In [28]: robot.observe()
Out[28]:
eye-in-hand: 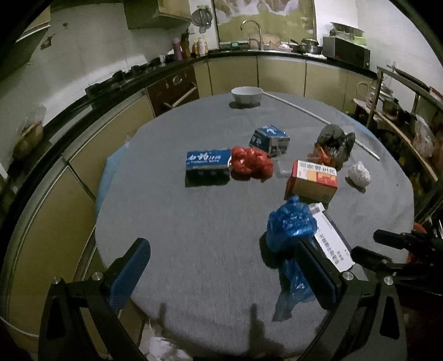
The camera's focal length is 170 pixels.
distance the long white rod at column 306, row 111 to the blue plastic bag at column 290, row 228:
50.5 cm.
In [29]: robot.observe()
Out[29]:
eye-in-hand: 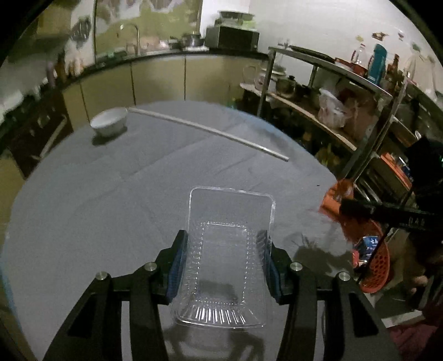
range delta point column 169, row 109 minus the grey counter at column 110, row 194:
25.1 cm.
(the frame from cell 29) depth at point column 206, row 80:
123.0 cm.
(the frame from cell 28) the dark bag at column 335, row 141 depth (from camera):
30.5 cm.
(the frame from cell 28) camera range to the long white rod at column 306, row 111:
50.3 cm.
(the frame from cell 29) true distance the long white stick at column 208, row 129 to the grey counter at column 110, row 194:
29.3 cm.
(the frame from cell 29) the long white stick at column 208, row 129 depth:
43.6 cm.
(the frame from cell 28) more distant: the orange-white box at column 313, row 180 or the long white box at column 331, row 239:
The orange-white box.
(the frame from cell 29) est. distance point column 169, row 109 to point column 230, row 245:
54.4 cm.
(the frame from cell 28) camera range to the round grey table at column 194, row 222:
27.2 cm.
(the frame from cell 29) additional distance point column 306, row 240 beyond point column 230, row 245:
11.9 cm.
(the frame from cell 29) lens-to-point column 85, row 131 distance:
42.9 cm.
